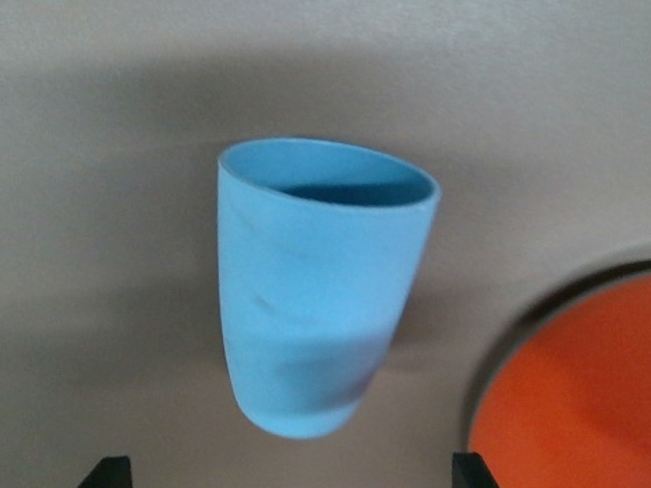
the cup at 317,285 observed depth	7 in
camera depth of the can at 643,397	7 in
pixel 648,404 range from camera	7 in
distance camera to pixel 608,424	7 in
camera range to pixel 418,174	9 in
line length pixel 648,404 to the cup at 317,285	4 in
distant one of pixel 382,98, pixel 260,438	Pixel 260,438
